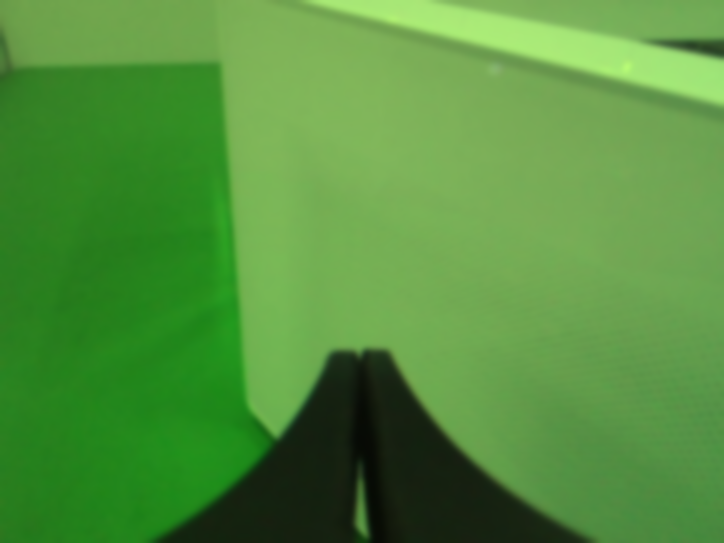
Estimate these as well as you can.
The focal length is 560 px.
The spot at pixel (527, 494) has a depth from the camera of 16.2 cm.
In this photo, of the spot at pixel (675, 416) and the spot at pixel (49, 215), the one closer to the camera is the spot at pixel (675, 416).
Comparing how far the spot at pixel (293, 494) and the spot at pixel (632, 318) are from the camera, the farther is the spot at pixel (632, 318).
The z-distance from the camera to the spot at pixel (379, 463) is 7.7 cm.
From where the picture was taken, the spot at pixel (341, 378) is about 10.2 cm away.
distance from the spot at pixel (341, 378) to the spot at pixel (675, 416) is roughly 7.5 cm
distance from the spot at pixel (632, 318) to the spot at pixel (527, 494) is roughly 7.1 cm
